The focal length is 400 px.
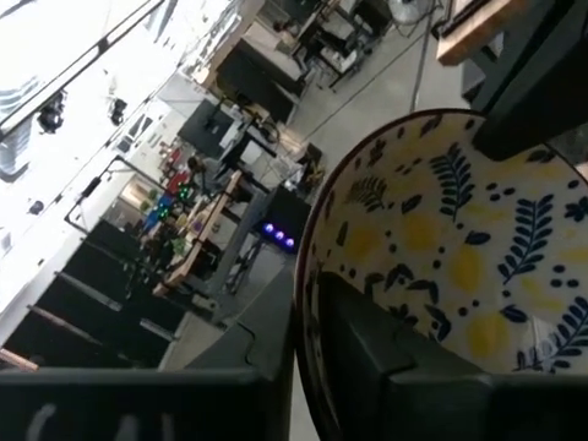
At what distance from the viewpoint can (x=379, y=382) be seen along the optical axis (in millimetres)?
63

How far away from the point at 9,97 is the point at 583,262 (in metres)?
3.994

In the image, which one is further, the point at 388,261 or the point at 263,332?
the point at 388,261

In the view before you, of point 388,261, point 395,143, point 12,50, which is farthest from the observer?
point 12,50

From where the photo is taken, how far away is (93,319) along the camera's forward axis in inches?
135.50

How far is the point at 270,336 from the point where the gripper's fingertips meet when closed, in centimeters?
4.3

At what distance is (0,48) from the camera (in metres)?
2.853

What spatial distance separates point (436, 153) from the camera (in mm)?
126

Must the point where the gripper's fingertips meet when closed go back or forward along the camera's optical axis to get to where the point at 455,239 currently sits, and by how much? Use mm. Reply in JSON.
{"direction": "forward", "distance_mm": 37}

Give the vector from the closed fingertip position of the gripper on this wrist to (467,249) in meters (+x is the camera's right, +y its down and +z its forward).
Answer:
(0.058, -0.009, 0.039)

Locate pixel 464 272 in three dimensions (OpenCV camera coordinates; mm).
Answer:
(63, 19, 150)

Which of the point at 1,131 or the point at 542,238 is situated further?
the point at 1,131

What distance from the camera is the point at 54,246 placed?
151.19 inches

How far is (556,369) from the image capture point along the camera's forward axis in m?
0.136

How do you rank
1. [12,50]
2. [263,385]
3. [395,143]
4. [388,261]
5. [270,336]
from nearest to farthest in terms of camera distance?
1. [263,385]
2. [270,336]
3. [395,143]
4. [388,261]
5. [12,50]

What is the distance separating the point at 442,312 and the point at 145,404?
0.134 meters

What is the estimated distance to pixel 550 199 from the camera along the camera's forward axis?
0.138 m

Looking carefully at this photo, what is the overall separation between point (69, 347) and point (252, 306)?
4.023 meters

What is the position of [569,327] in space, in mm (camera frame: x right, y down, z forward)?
(95, 37, 139)

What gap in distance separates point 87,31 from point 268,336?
4336 millimetres

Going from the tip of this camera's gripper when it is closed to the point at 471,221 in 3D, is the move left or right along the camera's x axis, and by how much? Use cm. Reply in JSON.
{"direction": "right", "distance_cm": 5.8}

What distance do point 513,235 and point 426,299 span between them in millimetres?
39

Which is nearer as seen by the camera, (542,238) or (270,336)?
(270,336)

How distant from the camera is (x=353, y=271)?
0.429 ft

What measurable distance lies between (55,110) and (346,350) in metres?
4.306

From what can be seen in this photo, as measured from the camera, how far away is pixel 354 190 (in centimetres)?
11.6

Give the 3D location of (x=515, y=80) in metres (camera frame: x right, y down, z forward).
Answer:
(0.056, -0.036, 0.102)
